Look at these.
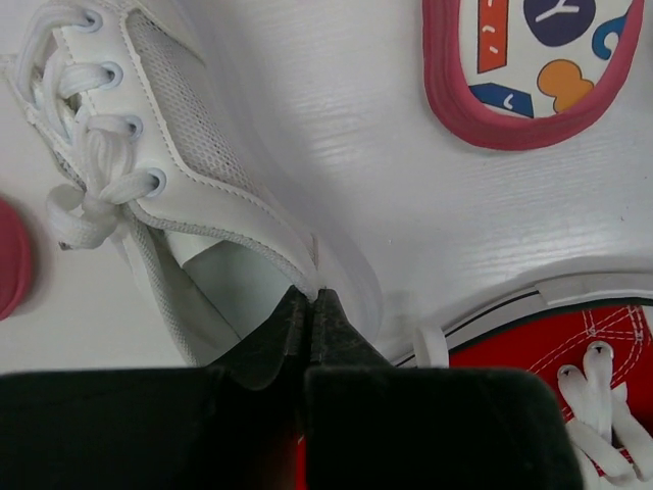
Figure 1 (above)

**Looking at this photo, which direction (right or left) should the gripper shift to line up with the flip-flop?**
right

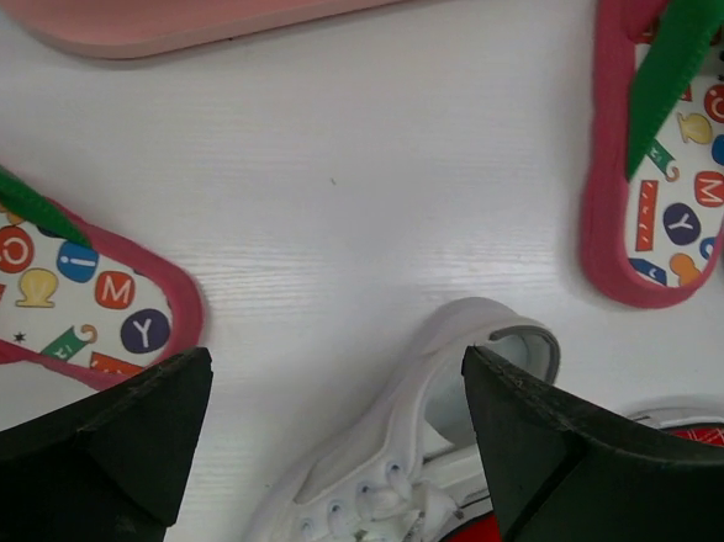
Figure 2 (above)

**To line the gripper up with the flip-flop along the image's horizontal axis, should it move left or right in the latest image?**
left

